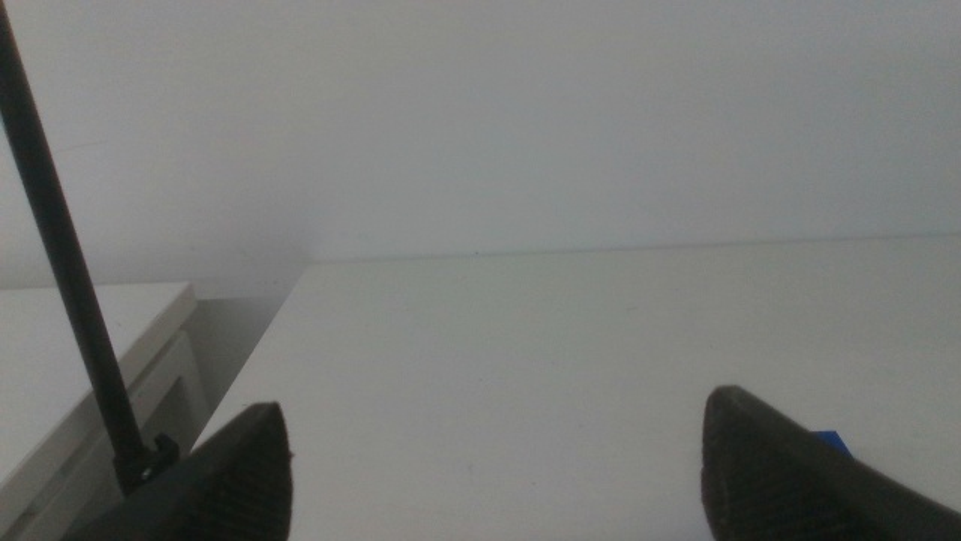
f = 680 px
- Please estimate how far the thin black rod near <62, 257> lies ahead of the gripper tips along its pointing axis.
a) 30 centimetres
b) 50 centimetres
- a
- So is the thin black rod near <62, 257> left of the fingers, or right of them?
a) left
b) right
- a
